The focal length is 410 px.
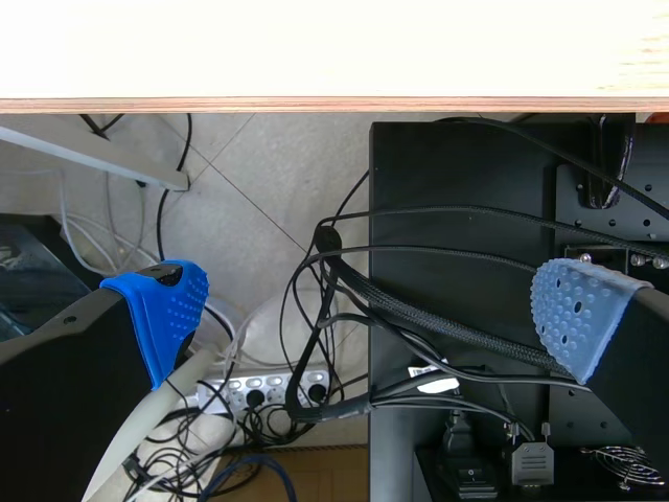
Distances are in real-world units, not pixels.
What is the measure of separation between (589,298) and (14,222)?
96.8cm

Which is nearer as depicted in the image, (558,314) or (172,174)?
(558,314)

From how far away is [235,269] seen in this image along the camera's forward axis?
87.4 centimetres

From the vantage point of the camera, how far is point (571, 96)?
129 millimetres

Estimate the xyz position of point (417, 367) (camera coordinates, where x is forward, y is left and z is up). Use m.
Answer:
(0.373, -0.072, -0.098)

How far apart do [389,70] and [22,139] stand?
50.2 centimetres

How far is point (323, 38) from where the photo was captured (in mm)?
126

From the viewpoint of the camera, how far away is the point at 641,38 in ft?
0.416

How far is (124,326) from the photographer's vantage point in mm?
83

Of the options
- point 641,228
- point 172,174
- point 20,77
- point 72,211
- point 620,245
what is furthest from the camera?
point 72,211

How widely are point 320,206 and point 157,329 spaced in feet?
2.560

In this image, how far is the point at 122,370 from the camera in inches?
3.26

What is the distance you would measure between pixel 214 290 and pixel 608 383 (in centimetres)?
85.5

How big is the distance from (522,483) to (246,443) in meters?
0.681

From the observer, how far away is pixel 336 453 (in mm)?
869

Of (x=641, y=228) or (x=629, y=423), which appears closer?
(x=629, y=423)

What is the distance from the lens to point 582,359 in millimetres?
90

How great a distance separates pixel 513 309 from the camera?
36.9 cm

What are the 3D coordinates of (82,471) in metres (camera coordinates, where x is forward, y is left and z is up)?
(0.073, 0.046, -0.038)

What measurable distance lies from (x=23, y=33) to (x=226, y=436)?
0.861 metres

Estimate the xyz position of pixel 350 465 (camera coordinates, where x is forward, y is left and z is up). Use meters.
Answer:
(0.822, -0.026, -0.416)

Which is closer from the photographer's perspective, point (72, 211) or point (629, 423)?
point (629, 423)

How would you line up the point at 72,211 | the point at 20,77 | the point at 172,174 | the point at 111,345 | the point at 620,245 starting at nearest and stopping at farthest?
1. the point at 111,345
2. the point at 20,77
3. the point at 620,245
4. the point at 172,174
5. the point at 72,211
